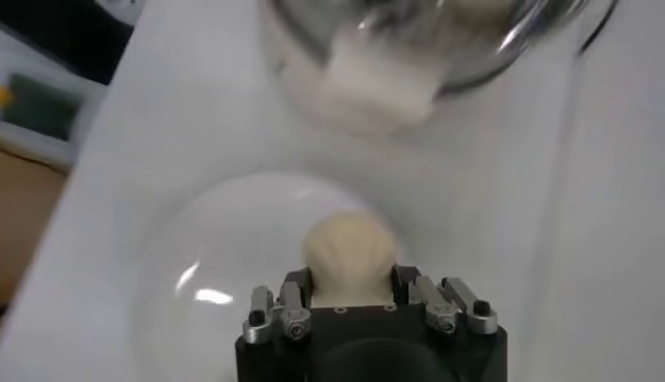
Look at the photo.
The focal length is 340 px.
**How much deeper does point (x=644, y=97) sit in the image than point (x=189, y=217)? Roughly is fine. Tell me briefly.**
About 191 millimeters.

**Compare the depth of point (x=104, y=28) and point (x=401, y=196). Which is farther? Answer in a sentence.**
That's point (x=104, y=28).

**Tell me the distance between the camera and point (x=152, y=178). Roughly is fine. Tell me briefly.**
Roughly 393 millimeters from the viewpoint.

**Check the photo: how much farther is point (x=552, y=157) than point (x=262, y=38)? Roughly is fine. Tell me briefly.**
Looks like 86 millimeters.

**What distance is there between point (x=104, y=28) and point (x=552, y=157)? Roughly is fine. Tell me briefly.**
Best guess: 982 millimeters.

